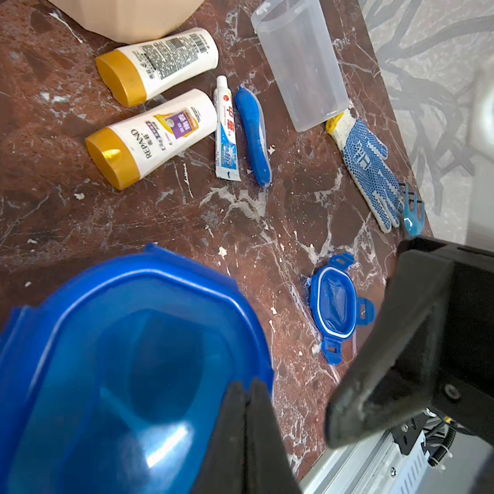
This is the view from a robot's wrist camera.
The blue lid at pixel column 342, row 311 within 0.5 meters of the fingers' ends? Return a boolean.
true
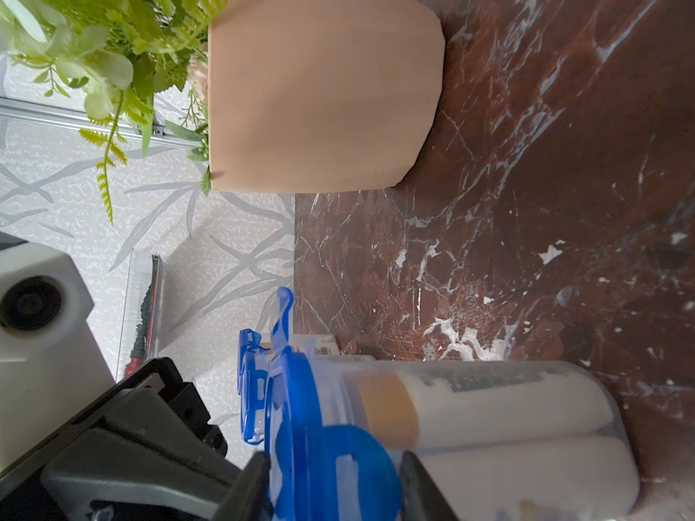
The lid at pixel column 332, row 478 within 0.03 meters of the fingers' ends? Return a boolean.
true
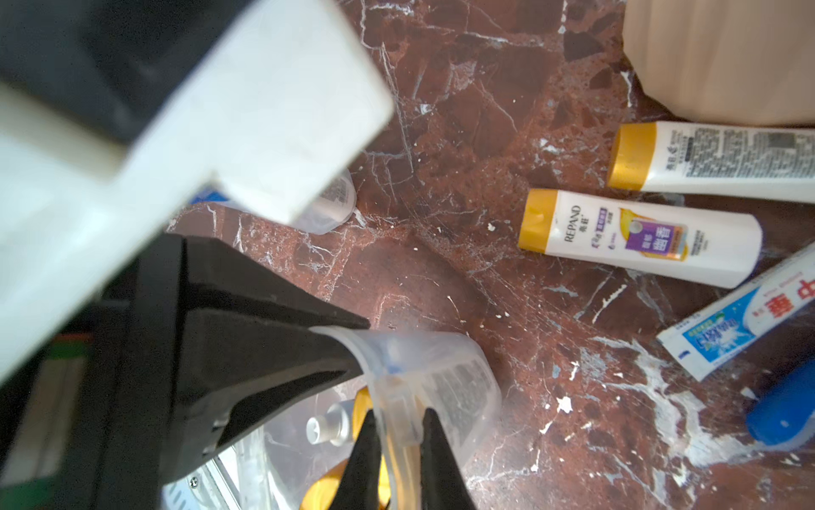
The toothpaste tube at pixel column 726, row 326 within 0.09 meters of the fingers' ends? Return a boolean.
false
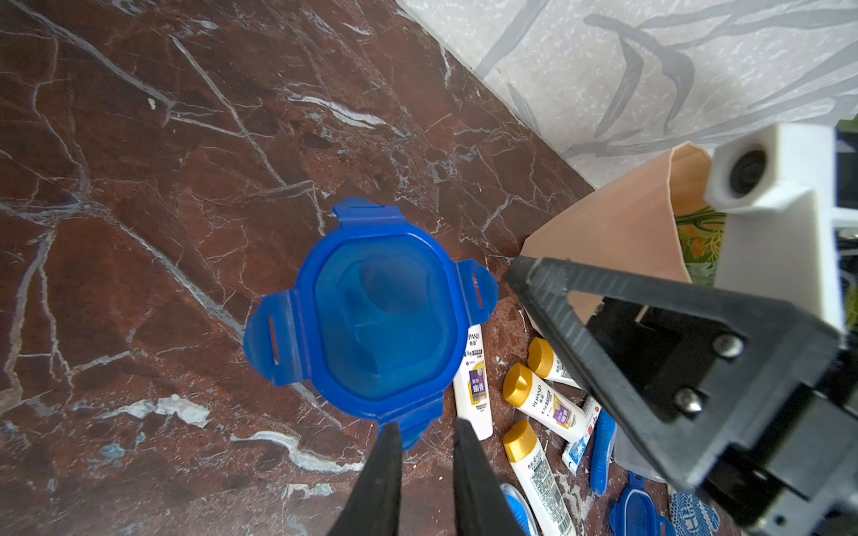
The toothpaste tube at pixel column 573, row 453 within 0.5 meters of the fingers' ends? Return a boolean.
true
